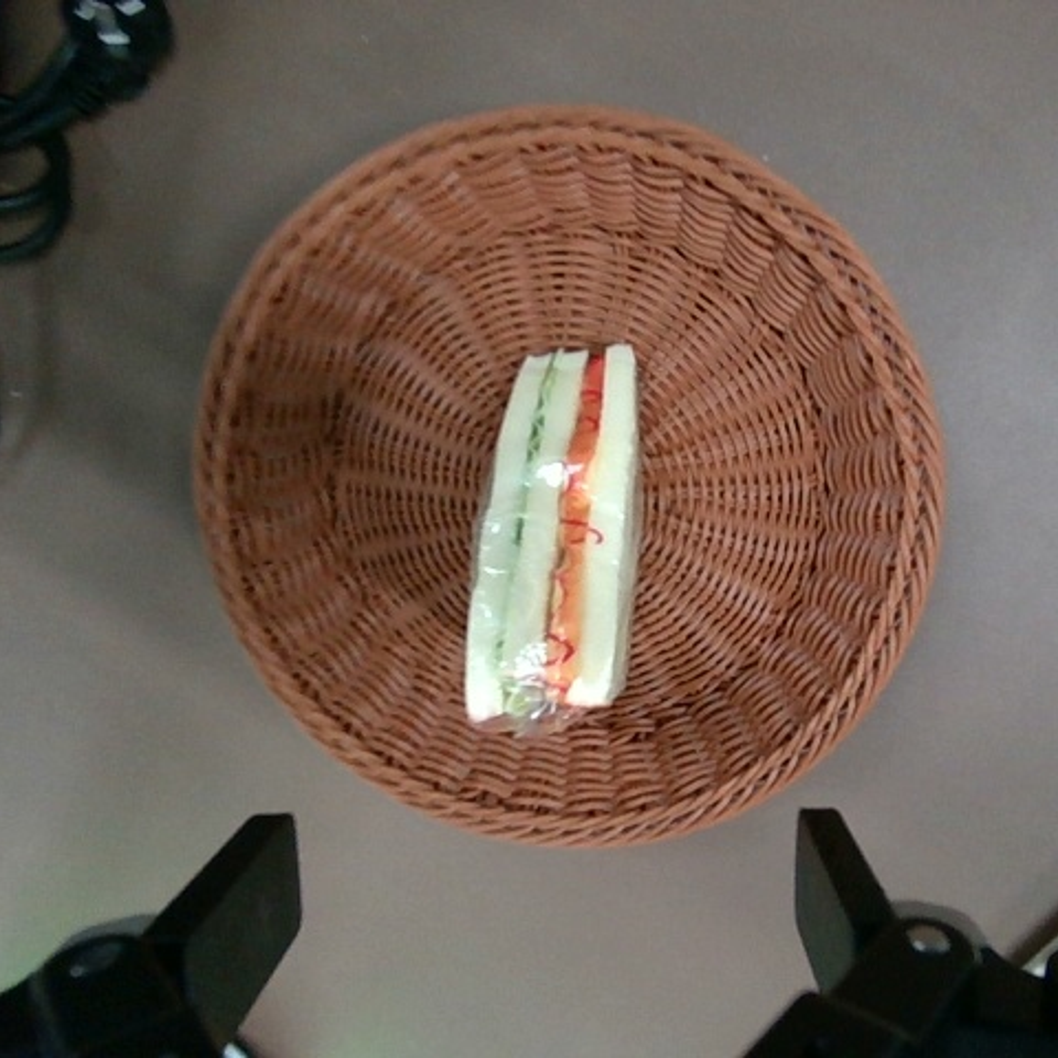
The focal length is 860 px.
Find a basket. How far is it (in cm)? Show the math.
Location: (829, 486)
Endpoints: (195, 477), (944, 477)
Size in pixels = 944 − 195 = 749 px
Actual size ≈ 29.0 cm
Depth = focal length × actual size / size in pixels = 860 × 29.0 / 749 = 33.3 cm
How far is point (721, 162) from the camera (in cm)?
30.0
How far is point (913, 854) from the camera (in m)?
0.418
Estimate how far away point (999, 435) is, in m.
0.367
